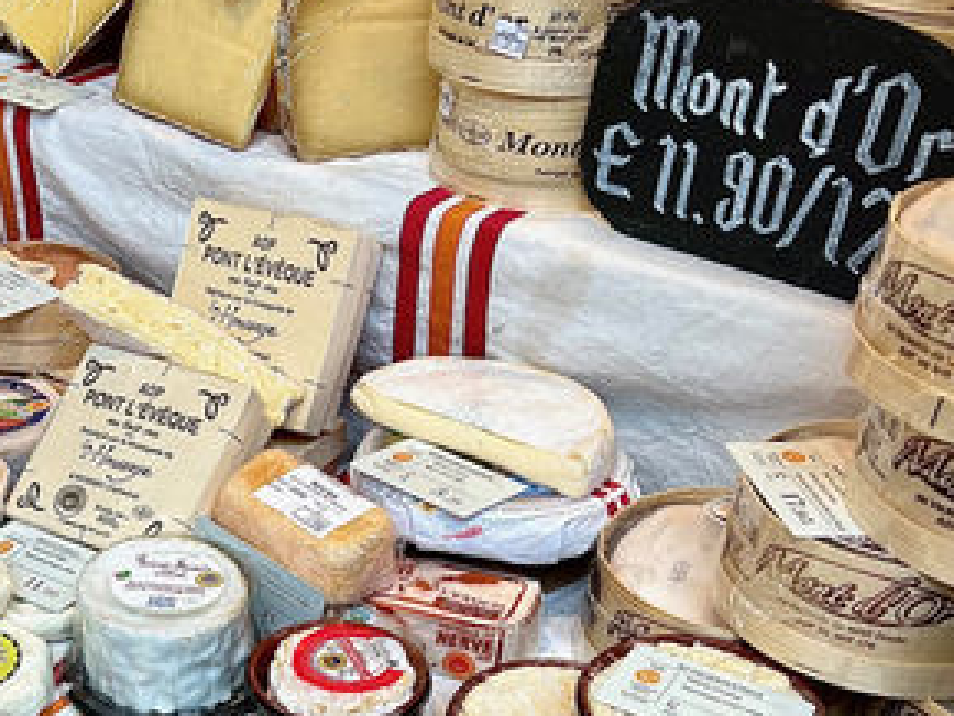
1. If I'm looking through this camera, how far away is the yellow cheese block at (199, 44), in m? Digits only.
1.236
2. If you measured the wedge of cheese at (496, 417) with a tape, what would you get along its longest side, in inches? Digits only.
5.5
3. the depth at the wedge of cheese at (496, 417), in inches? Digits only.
41.8
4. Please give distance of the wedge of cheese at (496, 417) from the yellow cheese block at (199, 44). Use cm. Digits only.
34.1
